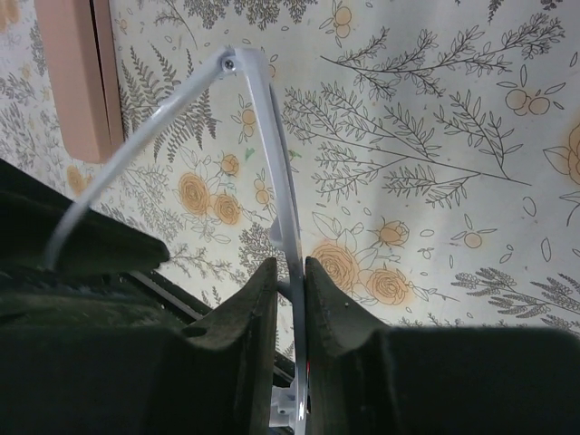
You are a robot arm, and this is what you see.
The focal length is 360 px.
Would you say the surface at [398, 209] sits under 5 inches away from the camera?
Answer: No.
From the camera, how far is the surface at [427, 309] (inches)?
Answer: About 9.1 inches.
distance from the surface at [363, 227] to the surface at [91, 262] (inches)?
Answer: About 6.4 inches.
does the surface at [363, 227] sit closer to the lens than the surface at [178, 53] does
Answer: Yes.
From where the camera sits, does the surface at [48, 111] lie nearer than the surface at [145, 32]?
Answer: No.
